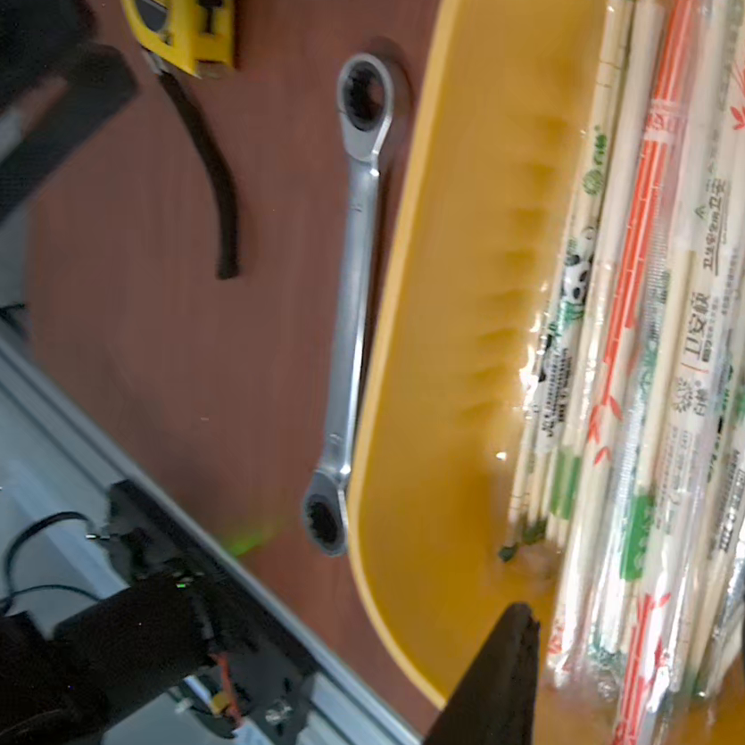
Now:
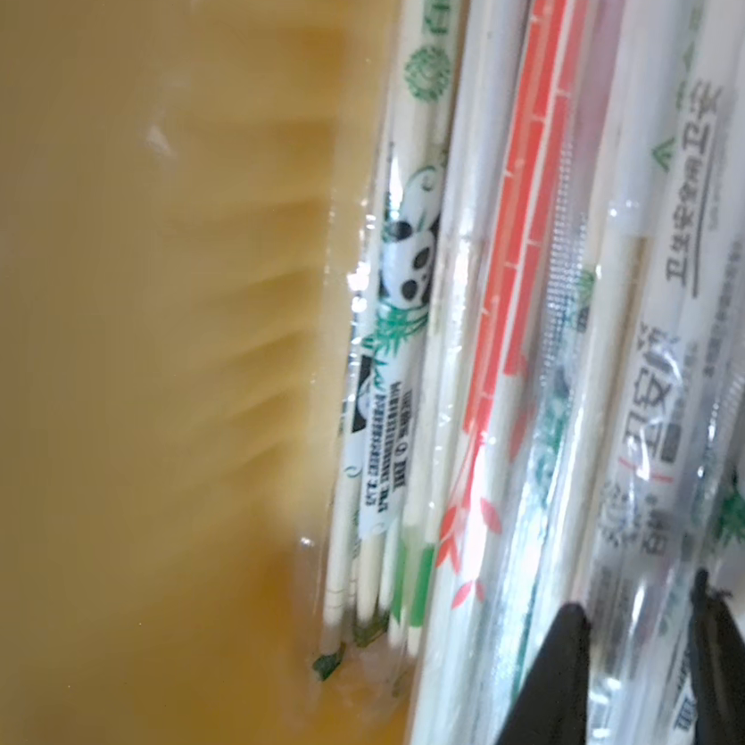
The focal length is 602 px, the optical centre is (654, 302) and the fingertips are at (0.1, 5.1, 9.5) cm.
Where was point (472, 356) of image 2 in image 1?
[608, 322]
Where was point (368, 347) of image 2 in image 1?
[552, 328]
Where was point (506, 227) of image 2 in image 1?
[627, 252]
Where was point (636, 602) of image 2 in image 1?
[690, 444]
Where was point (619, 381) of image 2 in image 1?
[682, 324]
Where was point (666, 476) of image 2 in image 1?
[705, 370]
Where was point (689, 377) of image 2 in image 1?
[715, 315]
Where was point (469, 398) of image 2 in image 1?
[606, 343]
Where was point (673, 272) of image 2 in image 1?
[706, 264]
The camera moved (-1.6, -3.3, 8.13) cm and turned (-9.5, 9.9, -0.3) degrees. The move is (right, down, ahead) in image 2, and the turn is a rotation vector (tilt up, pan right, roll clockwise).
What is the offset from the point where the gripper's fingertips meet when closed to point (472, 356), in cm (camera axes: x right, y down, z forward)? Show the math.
In image 1: (608, 322)
Lens distortion: small
Without the rotation = (608, 322) rotated by (9.5, -9.9, 0.3) degrees = (500, 220)
Parallax in y = 220 - 356 = -136 px
Pixels from centre = 220 - 302 = -82 px
Depth = (focal length * move down - pixels from centre * move ahead) / parallax = (602 * (-3.3) - (-82) * 8.13) / (-136) = (-1986.6 - (-666.66)) / (-136) = -1319.94 / (-136) = 9.7 cm
Right of the camera = (x - centre x) * depth / focal length = (472 - 654) * 9.7 / 602 = -2.9 cm
Down from the camera = (y - centre y) * depth / focal length = (356 - 302) * 9.7 / 602 = 0.9 cm
From the fingertips = (right, down, depth) - fingertips = (-2.9, 0.9, 9.7) - (0.1, 5.1, 9.5) = (-3.0, -4.2, 0.2) cm
Between the fingers? no
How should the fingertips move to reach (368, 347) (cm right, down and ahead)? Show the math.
In image 1: (552, 328)
Lens distortion: small
Without the rotation = (552, 328) rotated by (9.5, -9.9, 0.3) degrees = (439, 226)
Parallax in y = 226 - 347 = -121 px
Pixels from centre = 226 - 302 = -76 px
Depth = (focal length * move down - pixels from centre * move ahead) / parallax = (602 * (-3.3) - (-76) * 8.13) / (-121) = (-1986.6 - (-617.88)) / (-121) = -1368.72 / (-121) = 11.3 cm
Right of the camera = (x - centre x) * depth / focal length = (368 - 654) * 11.3 / 602 = -5.4 cm
Down from the camera = (y - centre y) * depth / focal length = (347 - 302) * 11.3 / 602 = 0.8 cm
From the fingertips = (right, down, depth) - fingertips = (-5.4, 0.8, 11.3) - (0.1, 5.1, 9.5) = (-5.5, -4.3, 1.8) cm
Between the fingers? no
